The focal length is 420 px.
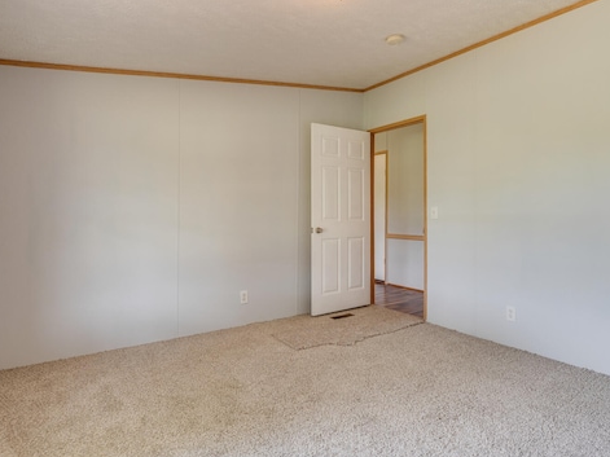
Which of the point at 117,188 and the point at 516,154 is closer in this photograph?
the point at 516,154

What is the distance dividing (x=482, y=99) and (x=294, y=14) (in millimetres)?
1692

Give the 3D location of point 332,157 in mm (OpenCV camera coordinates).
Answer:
(299, -762, 4482)

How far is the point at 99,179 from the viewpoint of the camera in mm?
3722

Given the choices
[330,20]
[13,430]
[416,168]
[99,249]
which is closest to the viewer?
[13,430]

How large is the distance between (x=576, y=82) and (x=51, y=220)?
410 centimetres

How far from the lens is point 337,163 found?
4520 millimetres

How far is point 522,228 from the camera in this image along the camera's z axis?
10.2 ft

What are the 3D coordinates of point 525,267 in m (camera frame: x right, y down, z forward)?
(1.67, 0.29, 3.11)

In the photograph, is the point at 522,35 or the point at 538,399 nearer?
the point at 538,399

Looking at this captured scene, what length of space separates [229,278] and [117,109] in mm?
1827

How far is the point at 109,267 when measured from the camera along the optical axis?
12.4ft

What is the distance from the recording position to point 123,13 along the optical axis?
2.74m

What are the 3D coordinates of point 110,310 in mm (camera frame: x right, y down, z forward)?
(-1651, 693, 3793)

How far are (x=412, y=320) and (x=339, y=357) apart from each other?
3.92ft

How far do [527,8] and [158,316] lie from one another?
3809 mm

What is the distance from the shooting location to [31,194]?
3.54 metres

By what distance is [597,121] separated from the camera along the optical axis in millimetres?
2605

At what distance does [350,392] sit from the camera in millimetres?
2629

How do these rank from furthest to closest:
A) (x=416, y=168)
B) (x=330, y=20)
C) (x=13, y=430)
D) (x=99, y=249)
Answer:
1. (x=416, y=168)
2. (x=99, y=249)
3. (x=330, y=20)
4. (x=13, y=430)

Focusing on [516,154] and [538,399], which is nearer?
[538,399]

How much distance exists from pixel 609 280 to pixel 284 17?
2.72 m

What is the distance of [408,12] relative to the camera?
8.92 feet
